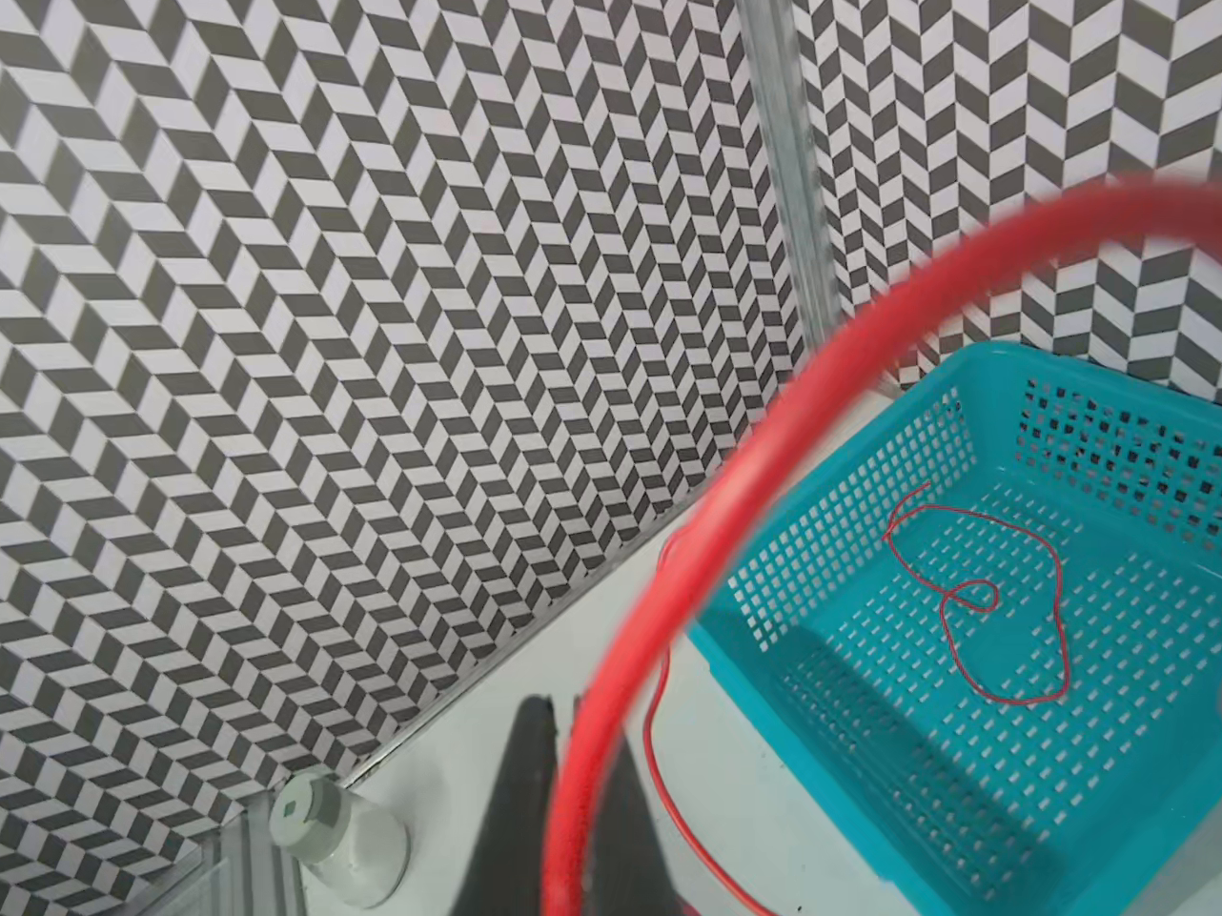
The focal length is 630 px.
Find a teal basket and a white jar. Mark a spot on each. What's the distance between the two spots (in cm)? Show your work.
Teal basket: at (1018, 812), depth ≈ 38.7 cm
White jar: at (344, 836), depth ≈ 49.6 cm
Offset in the image plane ≈ 45.1 cm
Depth offset = 49.6 − 38.7 = 10.9 cm
Straight-line distance = √(offset in the image plane² + depth offset²) = √(45.1² + 10.9²) = 46.4 cm
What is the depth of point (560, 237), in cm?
54.7
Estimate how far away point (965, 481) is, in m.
0.553
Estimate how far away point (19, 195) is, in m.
0.384
